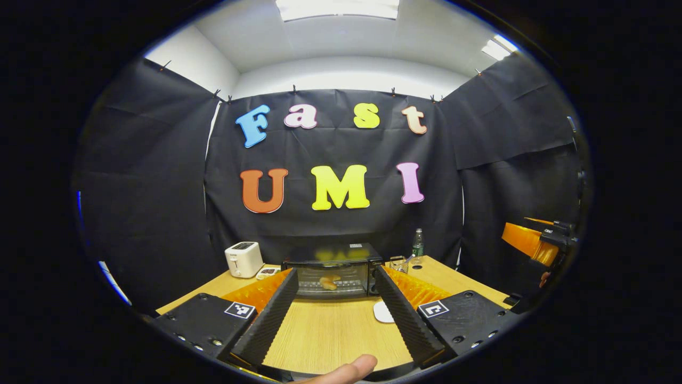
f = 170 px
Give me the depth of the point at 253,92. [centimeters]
107.5 cm.
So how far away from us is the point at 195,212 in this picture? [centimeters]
75.7 cm.
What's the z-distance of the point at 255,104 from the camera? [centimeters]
98.5 cm.
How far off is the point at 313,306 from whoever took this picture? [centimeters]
44.3 cm.
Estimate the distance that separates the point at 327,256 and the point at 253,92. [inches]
60.0 in.
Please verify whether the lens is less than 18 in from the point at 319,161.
No.
